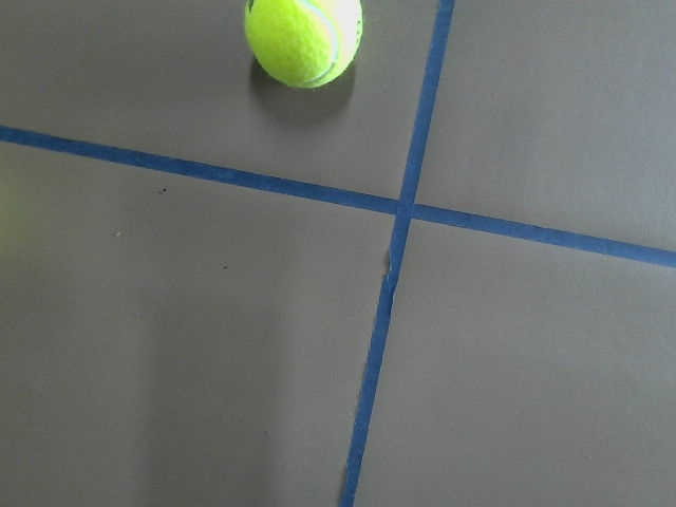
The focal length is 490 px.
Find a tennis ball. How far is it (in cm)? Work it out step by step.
Location: (303, 41)
Endpoints: (249, 44), (358, 44)
Size in the image = 358 - 249 = 109 px
Real size ~ 6.1 cm
Distance = focal length * real size / size in the image = 490 * 6.1 / 109 = 27.4 cm
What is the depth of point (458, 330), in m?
0.330
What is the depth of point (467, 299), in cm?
32.8
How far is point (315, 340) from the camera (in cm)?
33.2
